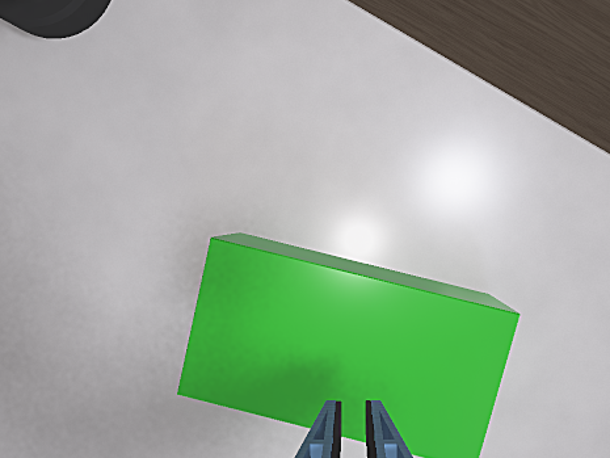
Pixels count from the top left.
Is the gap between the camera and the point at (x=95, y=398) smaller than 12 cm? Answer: no
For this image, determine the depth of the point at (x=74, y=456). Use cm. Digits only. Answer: 30.1
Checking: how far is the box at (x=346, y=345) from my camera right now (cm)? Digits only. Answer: 21.2
